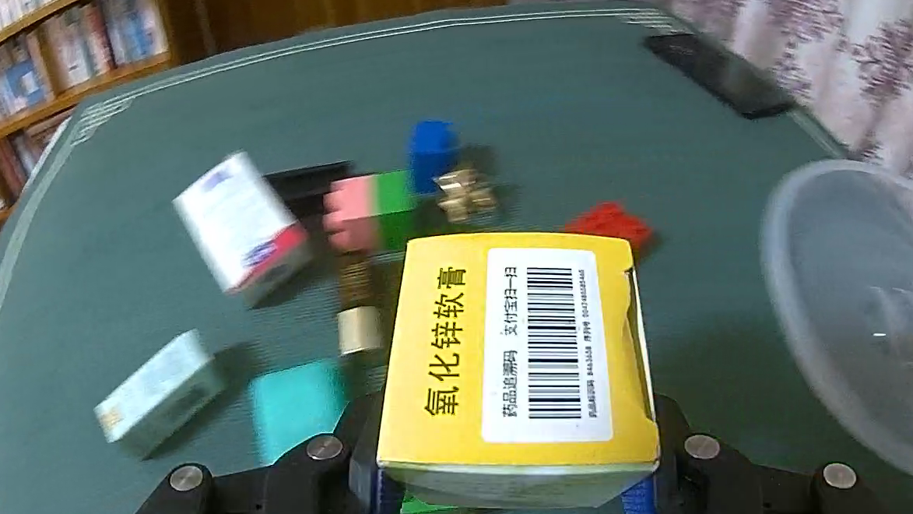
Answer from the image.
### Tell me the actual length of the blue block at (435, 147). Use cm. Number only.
4.5

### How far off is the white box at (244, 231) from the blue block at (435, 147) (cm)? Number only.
11.8

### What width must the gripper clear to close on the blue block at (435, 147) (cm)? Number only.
2.8

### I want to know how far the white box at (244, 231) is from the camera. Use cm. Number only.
22.3

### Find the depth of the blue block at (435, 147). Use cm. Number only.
27.4

